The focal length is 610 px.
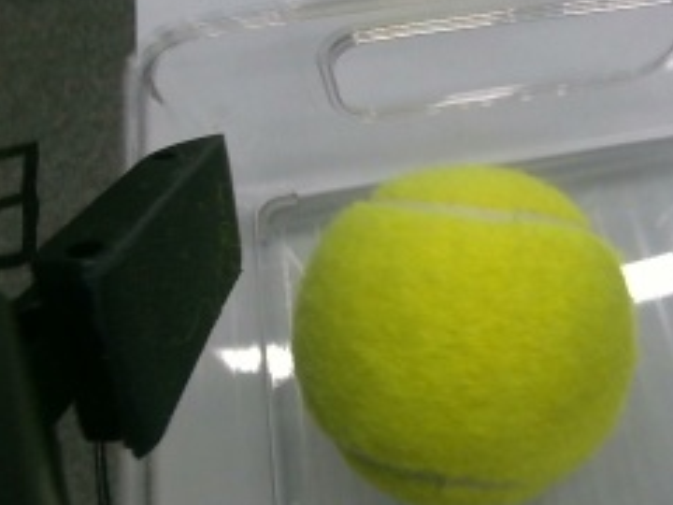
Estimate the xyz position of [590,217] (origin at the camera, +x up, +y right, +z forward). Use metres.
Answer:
(0.010, 0.075, 0.172)

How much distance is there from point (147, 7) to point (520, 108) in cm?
13.8

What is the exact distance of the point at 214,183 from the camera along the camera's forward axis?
0.097m

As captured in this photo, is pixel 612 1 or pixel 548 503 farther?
pixel 548 503

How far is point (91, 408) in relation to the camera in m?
0.080

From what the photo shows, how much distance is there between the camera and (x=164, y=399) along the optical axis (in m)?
0.085

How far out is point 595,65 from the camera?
0.189 metres

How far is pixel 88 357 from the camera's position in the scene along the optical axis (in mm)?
77

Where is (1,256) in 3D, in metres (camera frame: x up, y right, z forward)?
(-0.004, -0.484, 0.979)

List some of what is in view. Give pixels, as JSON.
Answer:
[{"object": "ball", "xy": [466, 335]}, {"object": "clear tray", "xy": [514, 57]}]

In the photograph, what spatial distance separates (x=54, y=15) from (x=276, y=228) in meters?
1.118

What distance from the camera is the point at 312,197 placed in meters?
0.188

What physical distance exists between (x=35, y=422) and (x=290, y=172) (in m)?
0.136

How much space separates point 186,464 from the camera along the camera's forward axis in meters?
0.168

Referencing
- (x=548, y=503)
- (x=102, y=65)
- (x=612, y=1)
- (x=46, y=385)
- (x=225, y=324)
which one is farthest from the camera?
(x=102, y=65)

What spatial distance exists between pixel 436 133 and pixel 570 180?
44 mm

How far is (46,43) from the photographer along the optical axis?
1102 mm

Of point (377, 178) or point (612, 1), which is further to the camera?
point (377, 178)
